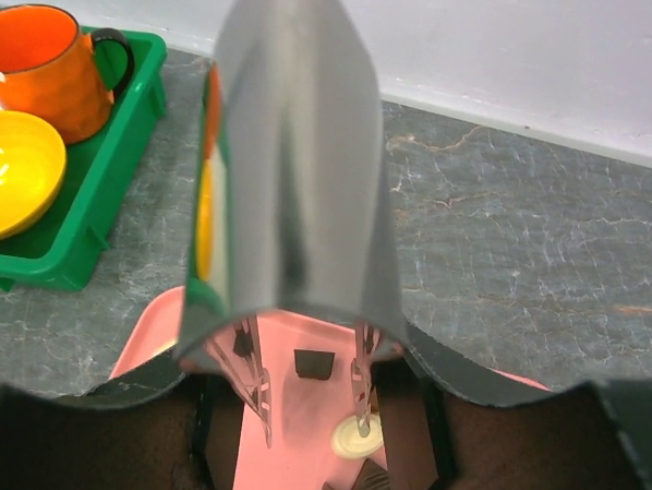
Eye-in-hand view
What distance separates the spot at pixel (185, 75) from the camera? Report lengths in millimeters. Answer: It's 447 millimeters away.
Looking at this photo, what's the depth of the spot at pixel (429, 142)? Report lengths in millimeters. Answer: 418 millimeters.
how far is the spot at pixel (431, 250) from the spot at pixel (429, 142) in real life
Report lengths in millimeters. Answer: ~122 millimeters
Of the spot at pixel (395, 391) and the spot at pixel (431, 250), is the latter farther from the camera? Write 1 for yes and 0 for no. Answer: 1
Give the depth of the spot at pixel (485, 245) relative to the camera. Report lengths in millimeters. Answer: It's 361 millimeters away.
